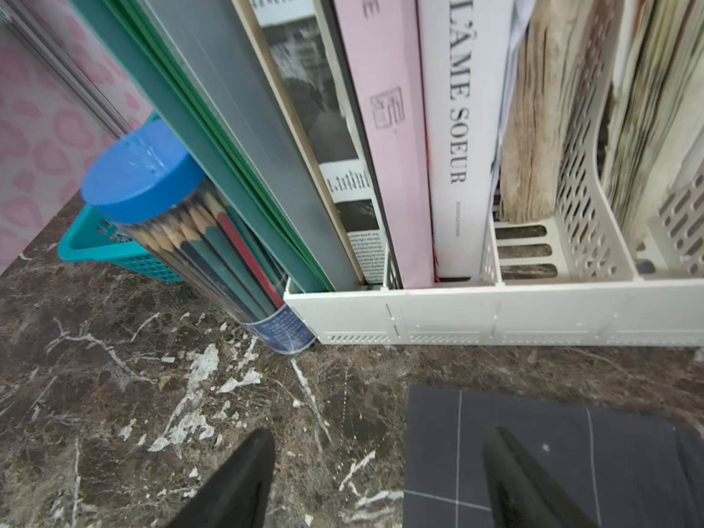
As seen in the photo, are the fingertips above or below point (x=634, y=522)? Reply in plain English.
The fingertips appear above point (x=634, y=522) in the photo.

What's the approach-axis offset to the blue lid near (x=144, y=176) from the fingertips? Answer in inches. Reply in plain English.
The blue lid near (x=144, y=176): 3.8 inches.

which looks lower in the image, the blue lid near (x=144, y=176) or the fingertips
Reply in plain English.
The fingertips are lower in the image.

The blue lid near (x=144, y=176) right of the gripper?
No

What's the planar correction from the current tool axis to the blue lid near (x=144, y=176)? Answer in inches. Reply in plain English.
Move the gripper 4.7 inches to the left and 2.3 inches up.

